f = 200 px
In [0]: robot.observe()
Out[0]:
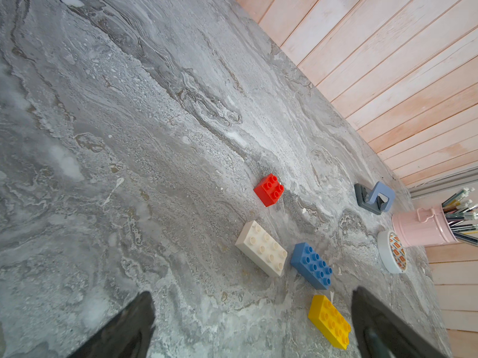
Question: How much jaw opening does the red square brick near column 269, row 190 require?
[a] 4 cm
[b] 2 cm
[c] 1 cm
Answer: a

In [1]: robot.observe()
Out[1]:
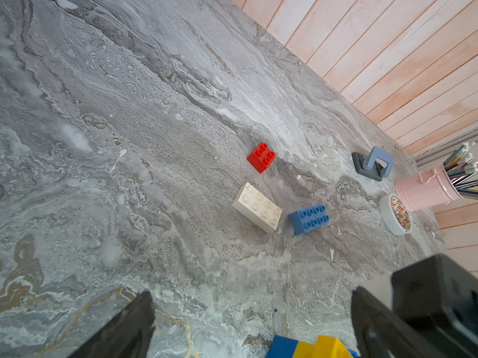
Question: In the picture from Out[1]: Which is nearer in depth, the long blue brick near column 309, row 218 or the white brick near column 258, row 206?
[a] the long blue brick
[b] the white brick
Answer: b

